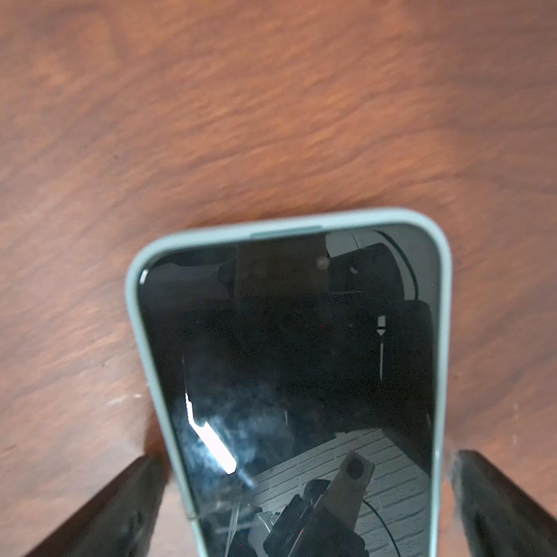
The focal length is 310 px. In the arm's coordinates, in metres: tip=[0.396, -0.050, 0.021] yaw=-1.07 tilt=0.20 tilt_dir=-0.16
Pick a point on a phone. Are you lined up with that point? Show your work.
Phone: at (291, 318)
Spot straight below the gripper: (311, 462)
Offset right in the picture: about -0.005 m
Offset up in the picture: about 0.046 m
Picture right, in the arm's axes = (cos(yaw), sin(yaw)) = (cos(-1.07), sin(-1.07)) = (0.480, -0.877)
Picture up, in the arm's axes = (-sin(yaw), cos(yaw)) = (0.877, 0.480)
Move = offset right * picture right + offset up * picture up = -0.005 * (0.480, -0.877) + 0.046 * (0.877, 0.480) = (0.038, 0.026) m
Target = tip + move = (0.396, -0.050) + (0.038, 0.026) = (0.434, -0.024) m
Distance to move = sqrt(0.038^2 + 0.026^2) = 0.046 m
Lined up (within 0.02 m)? 0.046 >= 0.02, so no
